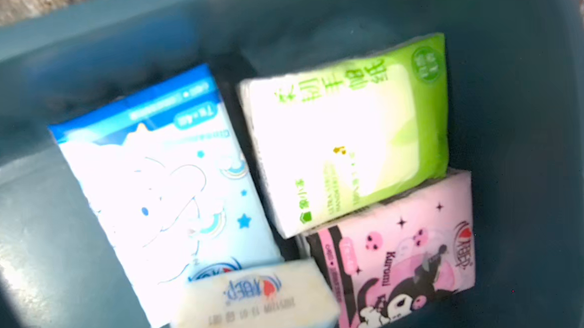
* **the green packet at 346,133 tip-to-tip length:** 7.3 cm
* **the green packet at 346,133 breadth:** 4.9 cm
* **the flat blue packet at 159,179 or the pink packet at 397,261 in front:** the flat blue packet
* **the green packet at 346,133 distance to camera:** 11.4 cm
